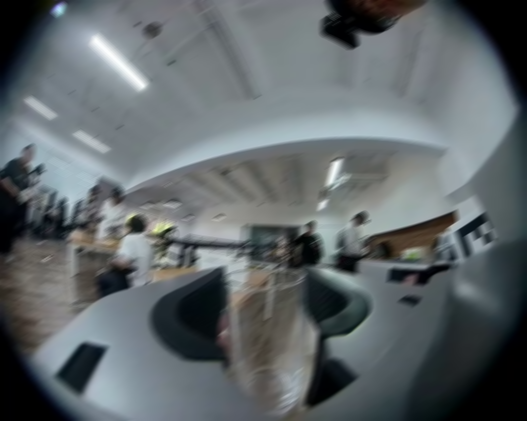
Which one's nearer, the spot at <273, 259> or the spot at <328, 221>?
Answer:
spot at <273, 259>
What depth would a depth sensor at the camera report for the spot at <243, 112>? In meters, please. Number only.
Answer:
1.8
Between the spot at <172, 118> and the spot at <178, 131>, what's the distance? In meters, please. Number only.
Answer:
0.4
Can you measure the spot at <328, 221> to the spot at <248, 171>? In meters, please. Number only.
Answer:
4.9
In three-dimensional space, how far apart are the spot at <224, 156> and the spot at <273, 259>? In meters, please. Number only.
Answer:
2.2
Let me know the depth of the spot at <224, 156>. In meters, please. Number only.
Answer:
1.6
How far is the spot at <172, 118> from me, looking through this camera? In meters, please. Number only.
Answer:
2.3
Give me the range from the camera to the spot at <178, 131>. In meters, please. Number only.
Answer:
2.6
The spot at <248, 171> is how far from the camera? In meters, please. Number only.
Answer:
4.4
